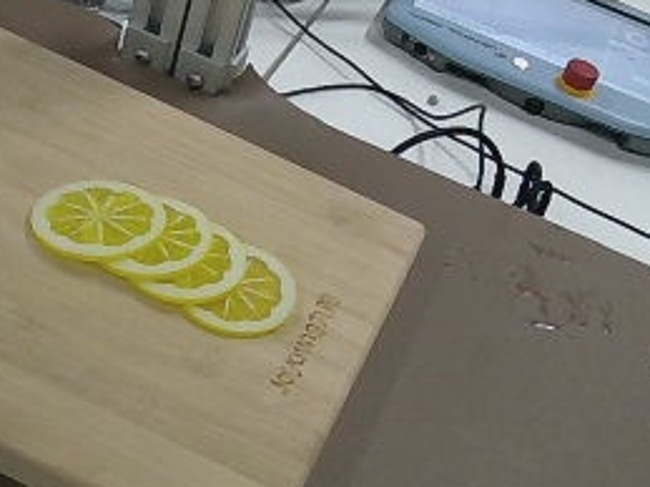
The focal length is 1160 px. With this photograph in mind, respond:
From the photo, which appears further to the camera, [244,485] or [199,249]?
[199,249]

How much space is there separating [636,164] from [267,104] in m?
0.42

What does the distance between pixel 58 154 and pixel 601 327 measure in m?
0.29

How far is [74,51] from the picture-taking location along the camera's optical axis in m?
0.65

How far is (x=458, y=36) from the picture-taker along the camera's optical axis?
97.9 cm

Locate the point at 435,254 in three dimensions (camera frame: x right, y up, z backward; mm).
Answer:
(59, -6, -622)

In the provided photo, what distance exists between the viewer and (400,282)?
57.2cm

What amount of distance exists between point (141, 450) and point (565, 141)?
1.956ft

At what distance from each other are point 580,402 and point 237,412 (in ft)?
0.61

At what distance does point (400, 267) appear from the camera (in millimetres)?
579

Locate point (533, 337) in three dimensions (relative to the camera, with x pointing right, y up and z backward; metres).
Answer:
(0.108, -0.049, -0.596)

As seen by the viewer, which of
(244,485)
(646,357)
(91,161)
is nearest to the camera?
(244,485)

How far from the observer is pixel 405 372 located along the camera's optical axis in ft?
1.80

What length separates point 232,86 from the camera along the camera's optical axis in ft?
2.18

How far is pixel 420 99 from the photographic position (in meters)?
0.94

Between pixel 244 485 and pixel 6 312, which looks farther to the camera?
pixel 6 312

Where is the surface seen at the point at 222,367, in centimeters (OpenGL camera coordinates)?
(-4.3, -5.2, -49.5)

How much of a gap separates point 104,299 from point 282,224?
10.8cm

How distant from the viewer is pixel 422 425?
52.7cm

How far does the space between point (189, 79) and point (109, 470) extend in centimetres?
27.9

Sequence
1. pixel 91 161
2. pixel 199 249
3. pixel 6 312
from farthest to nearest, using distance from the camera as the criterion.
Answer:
pixel 91 161
pixel 199 249
pixel 6 312

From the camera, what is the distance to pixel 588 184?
0.92 metres

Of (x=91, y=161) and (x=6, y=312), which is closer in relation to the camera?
(x=6, y=312)
